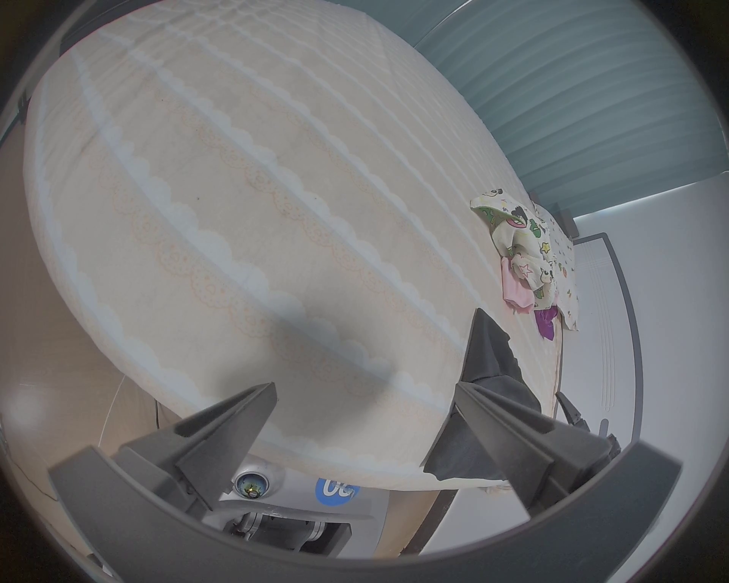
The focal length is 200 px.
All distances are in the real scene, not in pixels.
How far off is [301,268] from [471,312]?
0.734 ft

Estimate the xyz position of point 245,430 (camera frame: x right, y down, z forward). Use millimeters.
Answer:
(-48, 57, 63)

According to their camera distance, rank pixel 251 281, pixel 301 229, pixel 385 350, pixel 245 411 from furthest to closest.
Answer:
pixel 385 350 → pixel 301 229 → pixel 251 281 → pixel 245 411

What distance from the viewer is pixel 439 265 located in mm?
217

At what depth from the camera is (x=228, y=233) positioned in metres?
0.105

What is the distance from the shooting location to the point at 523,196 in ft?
2.562

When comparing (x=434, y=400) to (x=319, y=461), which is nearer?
(x=319, y=461)

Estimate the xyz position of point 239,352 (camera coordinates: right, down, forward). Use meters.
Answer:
(-0.071, 0.035, 0.099)

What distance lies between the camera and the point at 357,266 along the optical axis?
6.04 inches

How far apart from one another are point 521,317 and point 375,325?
42.5 cm

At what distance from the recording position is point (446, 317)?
20.9 centimetres

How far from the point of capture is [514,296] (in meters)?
0.319

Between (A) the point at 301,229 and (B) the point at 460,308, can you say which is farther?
(B) the point at 460,308

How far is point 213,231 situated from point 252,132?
95 millimetres

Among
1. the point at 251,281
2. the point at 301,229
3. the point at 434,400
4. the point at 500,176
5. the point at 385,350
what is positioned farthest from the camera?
the point at 500,176

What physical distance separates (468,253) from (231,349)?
0.296 m

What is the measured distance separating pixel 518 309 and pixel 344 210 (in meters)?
0.383

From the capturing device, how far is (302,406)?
4.44 inches

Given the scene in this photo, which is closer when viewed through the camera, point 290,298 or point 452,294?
point 290,298

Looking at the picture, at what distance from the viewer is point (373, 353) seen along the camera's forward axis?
14.8 centimetres

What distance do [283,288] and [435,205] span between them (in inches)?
8.59

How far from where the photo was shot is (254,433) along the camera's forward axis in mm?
70

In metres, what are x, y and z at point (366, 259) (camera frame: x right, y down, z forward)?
(0.003, -0.027, 0.160)
